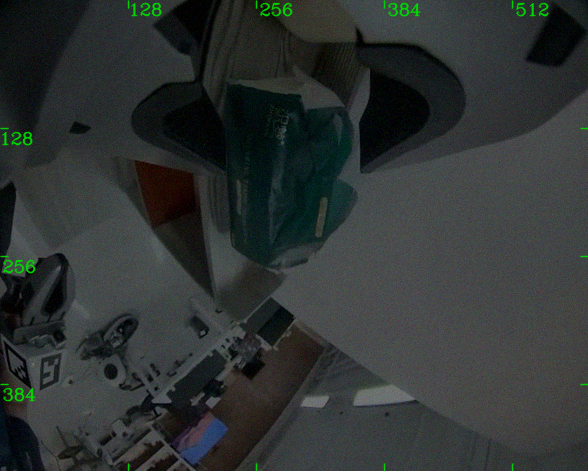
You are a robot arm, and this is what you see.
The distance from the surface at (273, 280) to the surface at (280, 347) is 15.2 ft.
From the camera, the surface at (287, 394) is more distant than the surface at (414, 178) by 9.7 ft.
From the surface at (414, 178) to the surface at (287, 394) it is 16.0 ft.
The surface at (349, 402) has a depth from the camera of 5.7 ft.
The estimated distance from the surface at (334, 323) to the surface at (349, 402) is 8.9 ft.
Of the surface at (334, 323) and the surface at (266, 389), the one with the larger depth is the surface at (266, 389).
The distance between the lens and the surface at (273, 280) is 1.1 ft.
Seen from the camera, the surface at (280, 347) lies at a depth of 13.0 ft.
